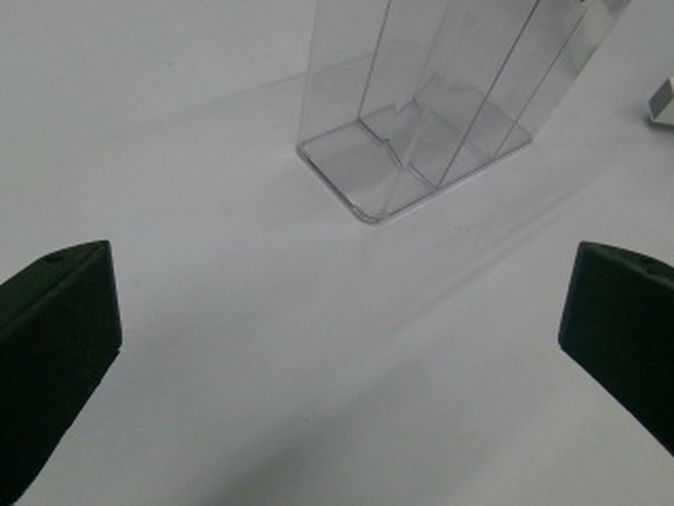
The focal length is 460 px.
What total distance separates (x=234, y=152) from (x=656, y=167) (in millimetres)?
238

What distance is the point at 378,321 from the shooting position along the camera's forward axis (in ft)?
0.579

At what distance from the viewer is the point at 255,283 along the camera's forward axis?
17.6cm

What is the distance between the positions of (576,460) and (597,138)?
0.196 meters

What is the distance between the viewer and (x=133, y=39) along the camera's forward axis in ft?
0.829

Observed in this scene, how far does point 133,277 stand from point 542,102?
20.1 cm

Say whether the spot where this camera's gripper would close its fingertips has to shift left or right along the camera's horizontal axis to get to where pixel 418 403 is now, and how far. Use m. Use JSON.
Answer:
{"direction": "right", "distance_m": 0.025}

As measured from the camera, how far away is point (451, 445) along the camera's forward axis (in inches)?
6.06

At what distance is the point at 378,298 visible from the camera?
7.20 inches

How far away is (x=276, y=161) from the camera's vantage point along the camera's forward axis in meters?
0.217

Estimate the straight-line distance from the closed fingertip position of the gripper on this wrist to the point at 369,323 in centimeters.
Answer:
6.9

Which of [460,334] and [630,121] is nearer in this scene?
[460,334]

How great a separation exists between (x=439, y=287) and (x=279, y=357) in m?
0.073

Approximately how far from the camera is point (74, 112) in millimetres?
211

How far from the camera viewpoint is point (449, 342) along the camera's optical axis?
0.581ft

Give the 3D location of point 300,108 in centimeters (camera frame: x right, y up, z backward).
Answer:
(-2.0, 7.7, -24.2)

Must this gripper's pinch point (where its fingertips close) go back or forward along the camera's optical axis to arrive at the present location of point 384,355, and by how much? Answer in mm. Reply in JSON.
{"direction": "forward", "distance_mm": 57}

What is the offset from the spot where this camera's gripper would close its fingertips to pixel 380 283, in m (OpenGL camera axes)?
(0.014, -0.010, -0.075)

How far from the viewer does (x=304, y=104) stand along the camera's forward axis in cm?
20.3

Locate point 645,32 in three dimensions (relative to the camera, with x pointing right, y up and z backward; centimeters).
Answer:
(24.9, 17.8, -38.3)

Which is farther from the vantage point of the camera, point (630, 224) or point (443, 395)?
point (630, 224)

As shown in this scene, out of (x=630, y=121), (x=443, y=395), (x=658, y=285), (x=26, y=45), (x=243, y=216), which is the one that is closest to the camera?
(x=658, y=285)

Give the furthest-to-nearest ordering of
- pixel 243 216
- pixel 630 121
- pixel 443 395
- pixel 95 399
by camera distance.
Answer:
pixel 630 121 > pixel 243 216 > pixel 443 395 > pixel 95 399

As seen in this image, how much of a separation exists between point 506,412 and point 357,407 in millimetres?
54

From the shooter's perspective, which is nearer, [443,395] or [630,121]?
[443,395]

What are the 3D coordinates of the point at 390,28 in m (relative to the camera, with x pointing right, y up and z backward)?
(0.017, 0.073, -0.150)

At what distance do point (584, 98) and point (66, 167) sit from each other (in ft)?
1.002
